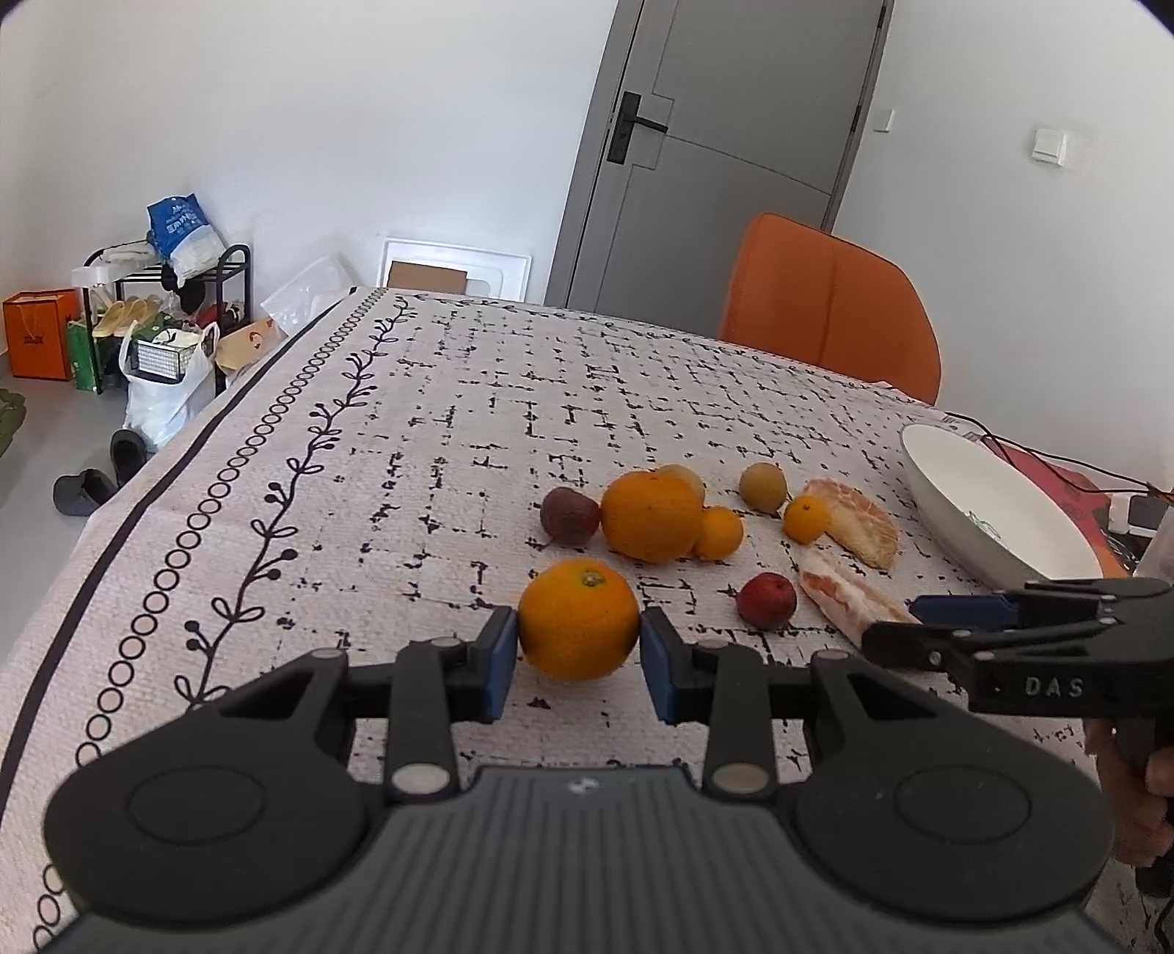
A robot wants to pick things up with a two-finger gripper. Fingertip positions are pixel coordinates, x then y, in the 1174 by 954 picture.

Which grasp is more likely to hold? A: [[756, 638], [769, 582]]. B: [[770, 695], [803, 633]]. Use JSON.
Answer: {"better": "A", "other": "misses"}

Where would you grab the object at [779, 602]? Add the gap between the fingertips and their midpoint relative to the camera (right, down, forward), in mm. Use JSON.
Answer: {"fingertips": [[711, 607], [806, 605]], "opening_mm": 49, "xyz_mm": [75, 49, 217]}

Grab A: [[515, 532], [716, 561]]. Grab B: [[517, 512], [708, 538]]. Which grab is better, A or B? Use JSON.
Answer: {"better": "B", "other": "slips"}

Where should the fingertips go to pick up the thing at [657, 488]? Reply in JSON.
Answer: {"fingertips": [[522, 503], [709, 552]]}

